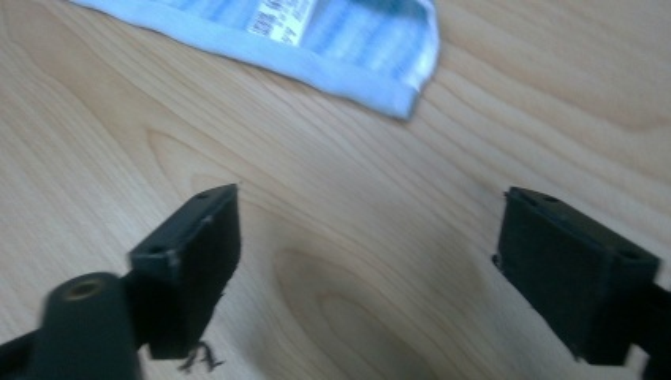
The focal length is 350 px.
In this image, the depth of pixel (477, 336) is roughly 0.106 metres.
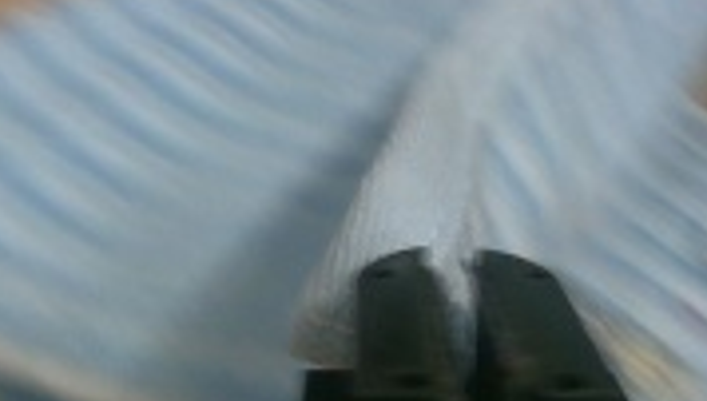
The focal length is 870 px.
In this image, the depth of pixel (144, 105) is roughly 0.266 metres.
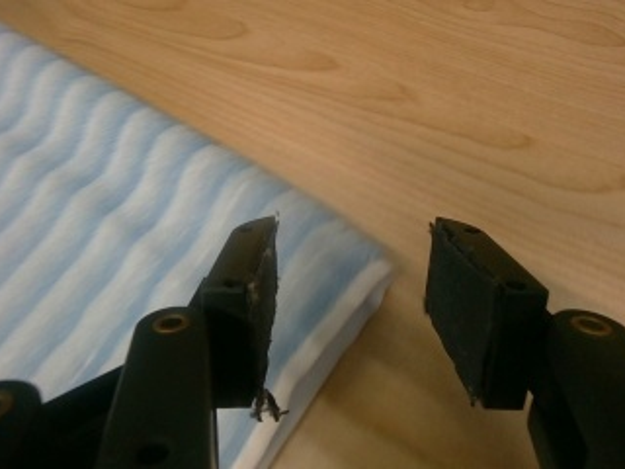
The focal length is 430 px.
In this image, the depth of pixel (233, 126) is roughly 0.179 metres.
